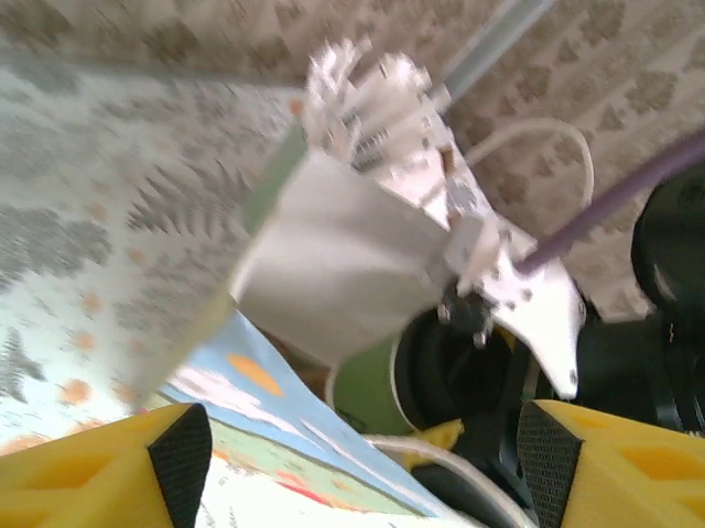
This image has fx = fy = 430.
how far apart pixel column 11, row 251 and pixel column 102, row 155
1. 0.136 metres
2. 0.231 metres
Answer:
1
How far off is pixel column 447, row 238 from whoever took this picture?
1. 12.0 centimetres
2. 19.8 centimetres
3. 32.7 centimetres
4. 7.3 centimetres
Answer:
2
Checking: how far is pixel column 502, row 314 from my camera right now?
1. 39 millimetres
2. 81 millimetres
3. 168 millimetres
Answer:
3
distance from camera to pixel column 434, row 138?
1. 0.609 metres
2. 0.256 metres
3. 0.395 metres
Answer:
3
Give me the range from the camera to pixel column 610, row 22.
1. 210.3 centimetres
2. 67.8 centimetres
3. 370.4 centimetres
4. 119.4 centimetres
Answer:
2
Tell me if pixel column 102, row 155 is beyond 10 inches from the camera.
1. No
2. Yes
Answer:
2
